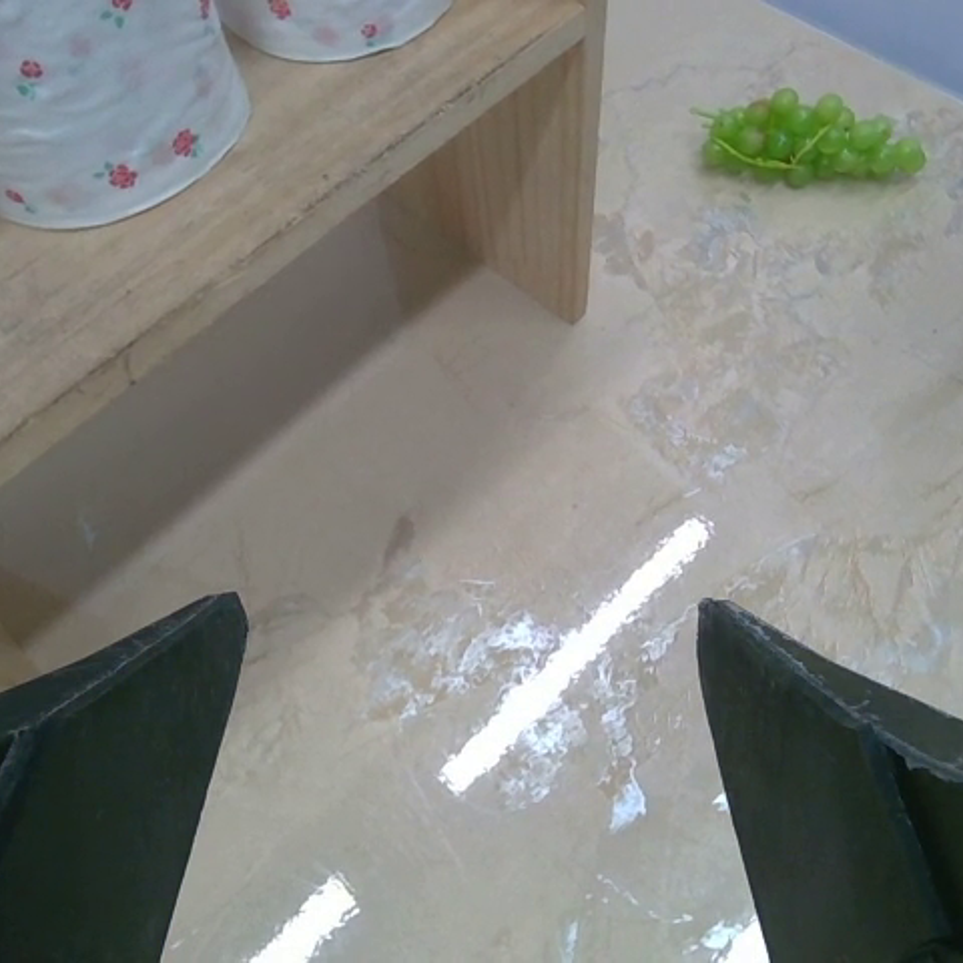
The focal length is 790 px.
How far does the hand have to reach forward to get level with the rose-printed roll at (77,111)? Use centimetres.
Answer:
17.3
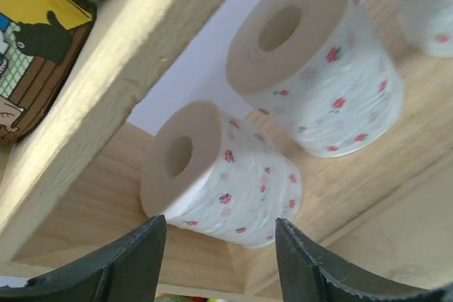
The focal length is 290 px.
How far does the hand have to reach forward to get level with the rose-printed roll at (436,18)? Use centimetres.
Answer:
14.2
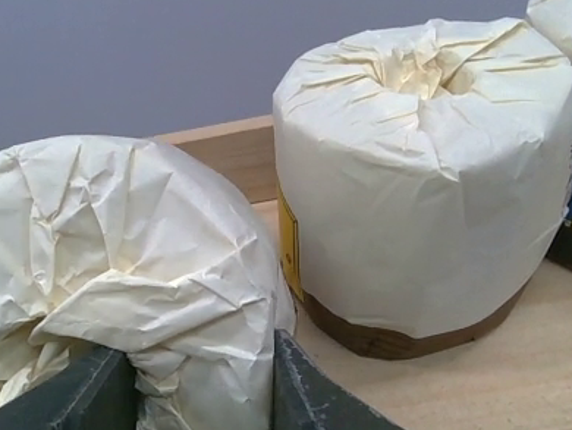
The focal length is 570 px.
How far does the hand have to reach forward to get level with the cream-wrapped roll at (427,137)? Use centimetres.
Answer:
7.0
